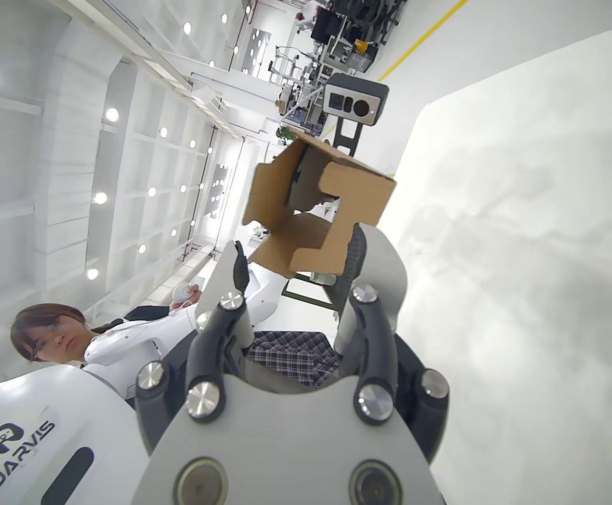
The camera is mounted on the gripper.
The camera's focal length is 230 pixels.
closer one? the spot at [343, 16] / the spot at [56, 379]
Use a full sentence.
Of the two, the spot at [343, 16] and the spot at [56, 379], the one nearest the camera is the spot at [56, 379].

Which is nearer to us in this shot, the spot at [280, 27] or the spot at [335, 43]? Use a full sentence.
The nearer to the camera, of the spot at [280, 27] and the spot at [335, 43], is the spot at [335, 43].

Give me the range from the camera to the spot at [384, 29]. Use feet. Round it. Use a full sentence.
Seen from the camera, the spot at [384, 29] lies at a depth of 11 ft.

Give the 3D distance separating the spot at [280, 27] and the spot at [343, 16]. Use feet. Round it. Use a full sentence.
From the spot at [280, 27] to the spot at [343, 16] it is 12 ft.

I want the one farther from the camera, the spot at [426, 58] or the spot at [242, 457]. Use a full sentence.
Comparing the spot at [242, 457] and the spot at [426, 58], the more distant object is the spot at [426, 58].

